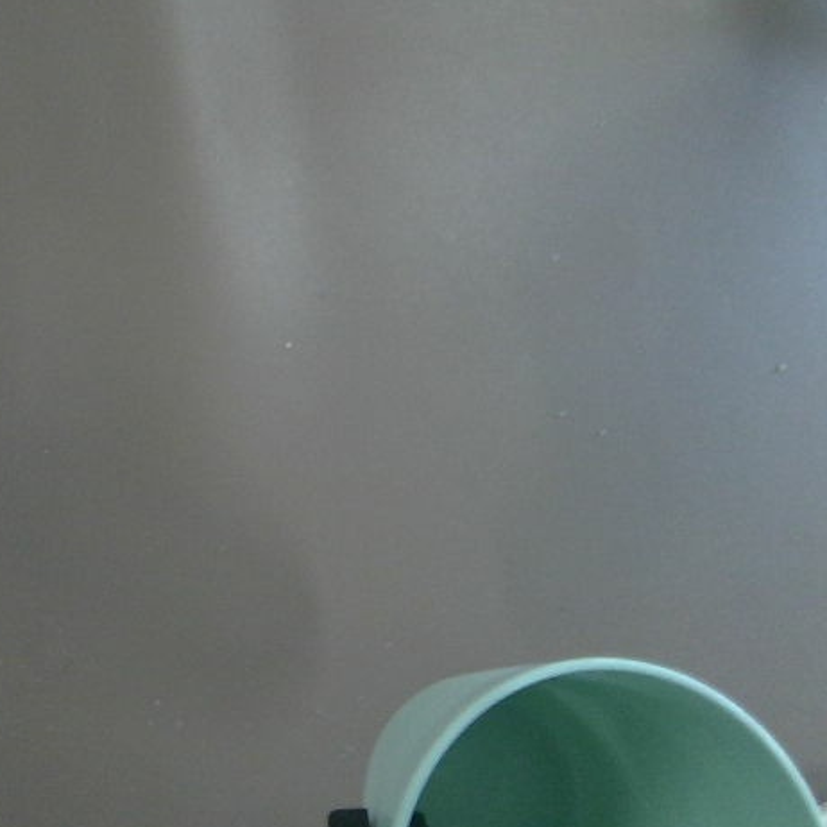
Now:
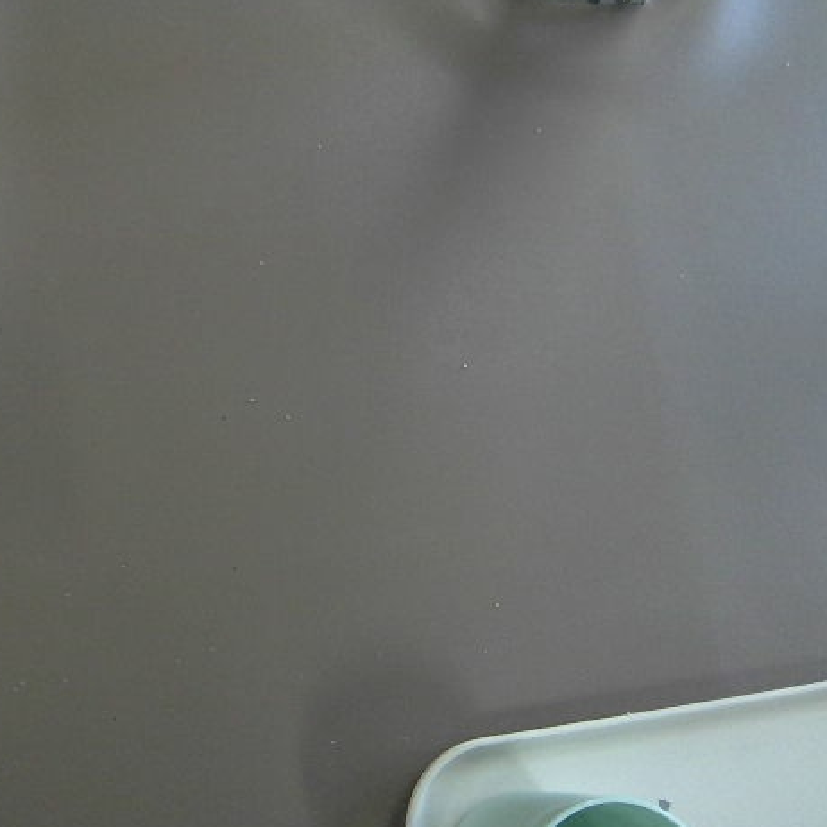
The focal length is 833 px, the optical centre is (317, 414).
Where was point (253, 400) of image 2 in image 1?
[569, 409]
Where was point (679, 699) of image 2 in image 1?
out of view
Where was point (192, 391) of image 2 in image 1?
[504, 401]
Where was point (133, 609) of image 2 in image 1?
[472, 653]
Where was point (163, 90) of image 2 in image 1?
[431, 65]
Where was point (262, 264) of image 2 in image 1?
[559, 255]
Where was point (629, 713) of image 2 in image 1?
out of view
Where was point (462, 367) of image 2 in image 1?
[786, 364]
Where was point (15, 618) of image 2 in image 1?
[347, 668]
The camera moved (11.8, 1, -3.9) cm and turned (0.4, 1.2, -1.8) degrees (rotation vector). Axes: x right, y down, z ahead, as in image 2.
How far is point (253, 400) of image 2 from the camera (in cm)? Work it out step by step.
Same point in image 1: (569, 409)
Lens distortion: small
Corrected for the turn = (569, 409) rotated by (-0.4, -1.2, 1.8) degrees = (550, 422)
Parallax in x = 550 - 253 = 297 px
Pixels from centre = 550 - 317 = 233 px
Depth = (focal length * move right - pixels from centre * move ahead) / parallax = (833 * 11.8 - 233 * (-3.9)) / 297 = (9829.4 - (-908.7)) / 297 = 10738.1 / 297 = 36.2 cm
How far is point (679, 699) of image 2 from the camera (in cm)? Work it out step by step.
Same point in image 1: out of view, so can't triangulate
Estimated depth ~ 35.9 cm
